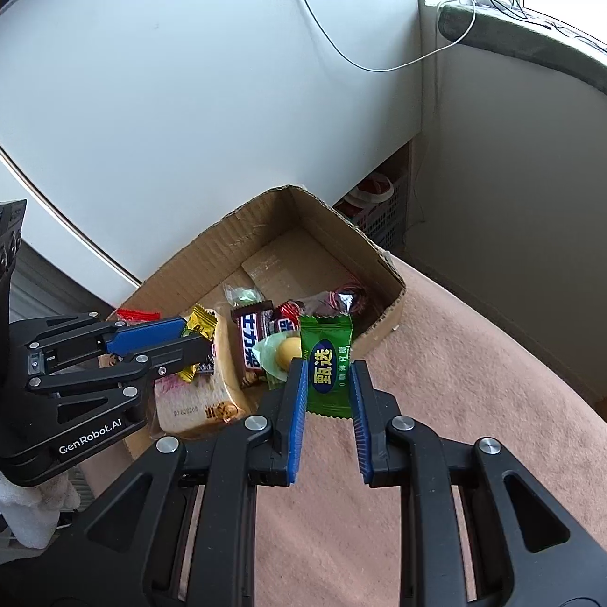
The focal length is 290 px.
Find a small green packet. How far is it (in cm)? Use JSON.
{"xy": [324, 335], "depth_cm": 12.4}
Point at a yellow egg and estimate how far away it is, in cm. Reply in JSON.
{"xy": [290, 349], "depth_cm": 20.7}
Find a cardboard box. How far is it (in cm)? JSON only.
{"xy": [288, 245], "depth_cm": 29.9}
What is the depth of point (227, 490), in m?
0.050
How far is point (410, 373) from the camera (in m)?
0.224
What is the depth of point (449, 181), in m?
0.625
